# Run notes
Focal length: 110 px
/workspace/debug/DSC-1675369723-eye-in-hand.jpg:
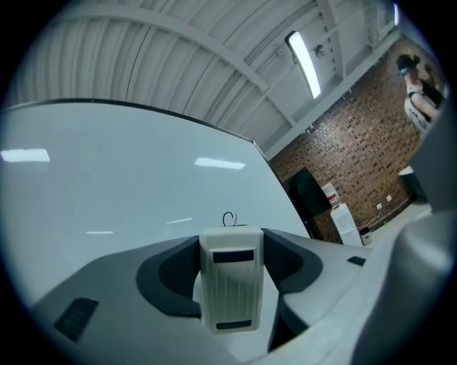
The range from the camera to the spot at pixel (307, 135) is 1.7m.
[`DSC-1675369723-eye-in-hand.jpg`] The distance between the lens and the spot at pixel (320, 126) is 1.5m.
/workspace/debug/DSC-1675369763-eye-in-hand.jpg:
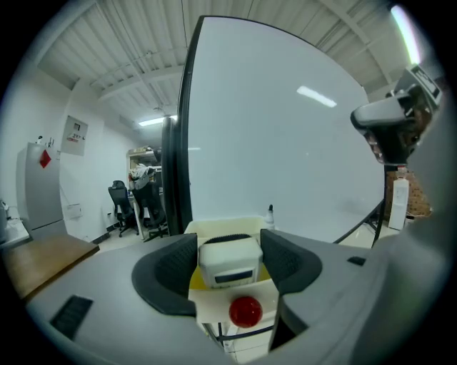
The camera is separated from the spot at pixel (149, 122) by 2.0m.
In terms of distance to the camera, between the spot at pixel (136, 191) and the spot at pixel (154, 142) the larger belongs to the spot at pixel (154, 142).
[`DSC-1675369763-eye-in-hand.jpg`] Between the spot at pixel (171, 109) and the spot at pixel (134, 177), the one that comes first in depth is the spot at pixel (134, 177).
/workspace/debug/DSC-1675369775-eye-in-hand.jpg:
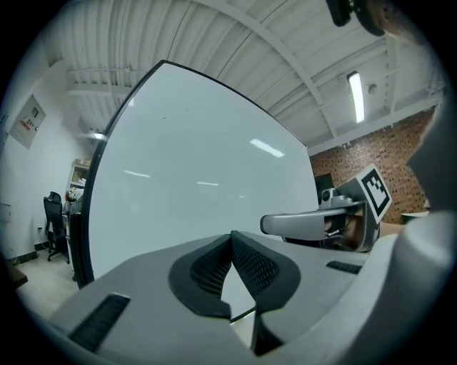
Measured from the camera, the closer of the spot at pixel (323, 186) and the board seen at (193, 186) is the board seen at (193, 186).
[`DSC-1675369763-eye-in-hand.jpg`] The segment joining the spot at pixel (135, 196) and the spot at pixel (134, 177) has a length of 0.3m.
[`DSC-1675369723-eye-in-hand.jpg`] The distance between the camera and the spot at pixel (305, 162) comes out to 1.7m.
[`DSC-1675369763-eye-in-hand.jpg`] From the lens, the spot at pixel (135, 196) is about 1.1m away.
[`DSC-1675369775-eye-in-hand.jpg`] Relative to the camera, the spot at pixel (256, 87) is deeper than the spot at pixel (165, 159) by 1.0m.
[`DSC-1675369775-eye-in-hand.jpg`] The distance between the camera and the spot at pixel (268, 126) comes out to 0.4m.
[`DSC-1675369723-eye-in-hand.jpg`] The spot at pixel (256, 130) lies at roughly 1.8m from the camera.
